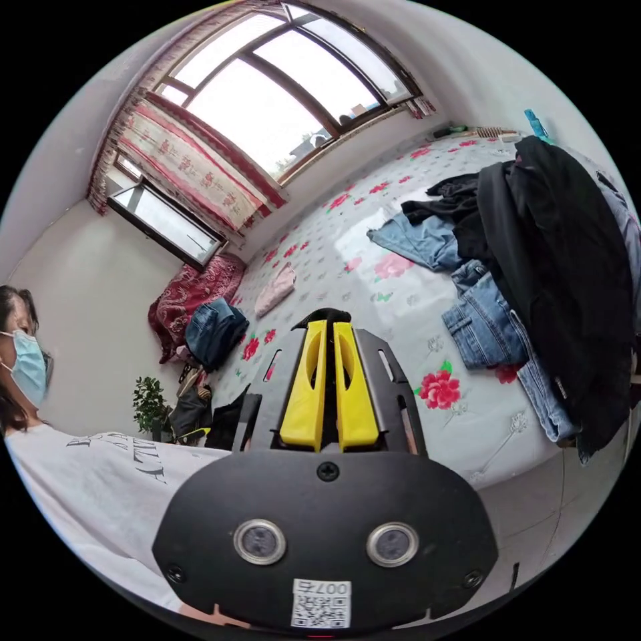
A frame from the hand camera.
1. What distance separates pixel (237, 383) from the camera? Tell me briefly.
In camera coordinates, pixel (237, 383) has a depth of 0.829 m.
2. Estimate the camera's range to pixel (417, 375). Tell me briefly.
Pixel (417, 375) has a depth from the camera of 0.354 m.
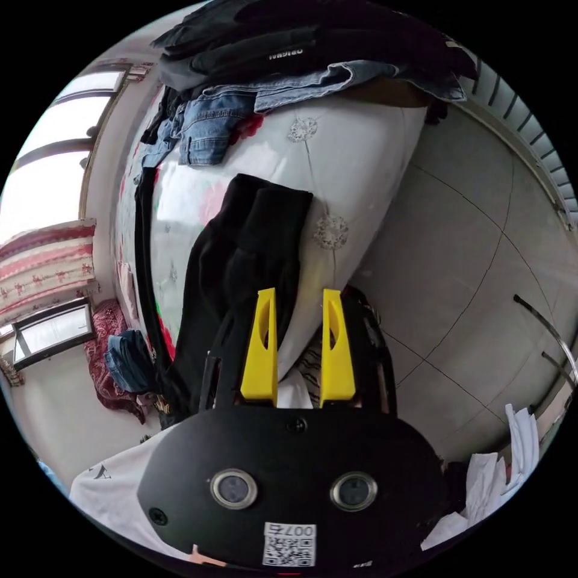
3. What distance separates pixel (146, 357) from the camera? Tell me briefly.
In camera coordinates, pixel (146, 357) has a depth of 0.786 m.
4. Estimate the camera's range to pixel (271, 253). Tell me briefly.
Pixel (271, 253) has a depth from the camera of 0.172 m.
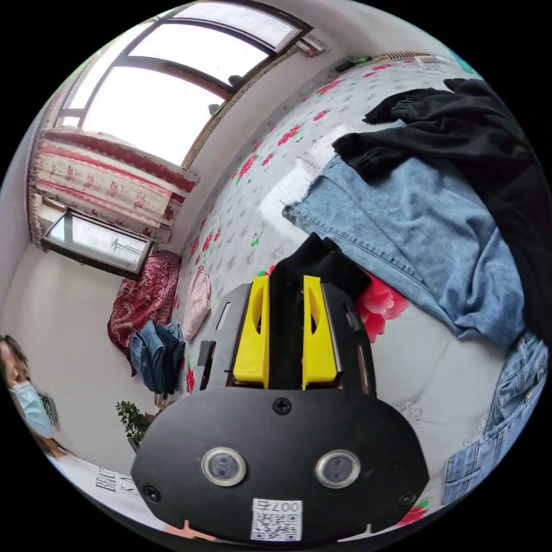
5. What distance separates pixel (242, 391) from the camera? Tell me briefly.
In camera coordinates, pixel (242, 391) has a depth of 0.049 m.
6. Estimate the camera's range to pixel (313, 196). Tell me briefly.
Pixel (313, 196) has a depth from the camera of 0.326 m.
